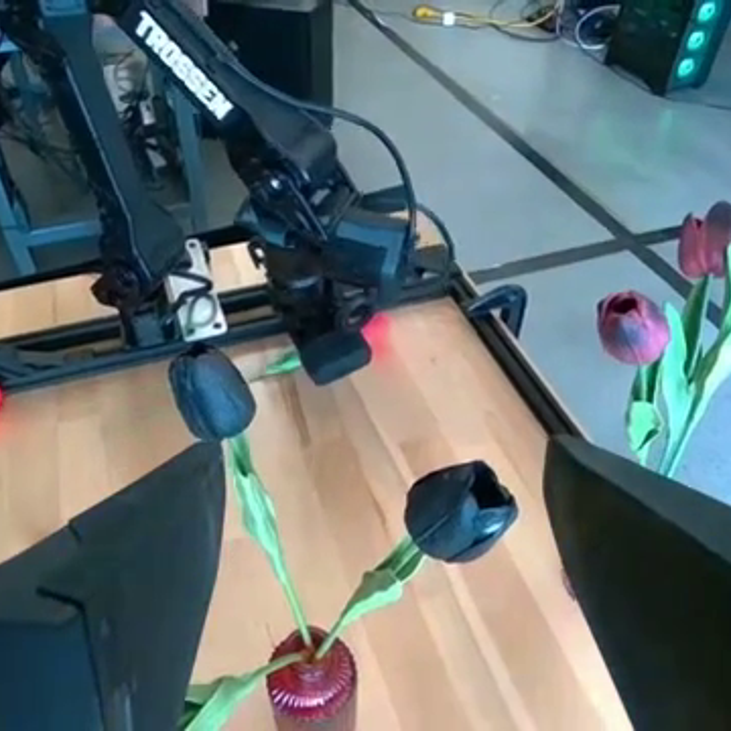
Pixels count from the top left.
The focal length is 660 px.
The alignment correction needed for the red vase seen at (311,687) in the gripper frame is 1.1 cm left and 27.3 cm down.
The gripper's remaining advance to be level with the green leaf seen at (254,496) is 18.7 cm.
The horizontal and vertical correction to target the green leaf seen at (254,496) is 4.0 cm left and 12.2 cm down.
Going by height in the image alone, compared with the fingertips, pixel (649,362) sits higher.
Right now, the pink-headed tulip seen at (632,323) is 24.9 cm from the gripper tips.
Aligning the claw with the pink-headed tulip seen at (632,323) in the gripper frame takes 14.1 cm right and 3.8 cm down.
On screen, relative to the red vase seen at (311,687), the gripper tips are higher.
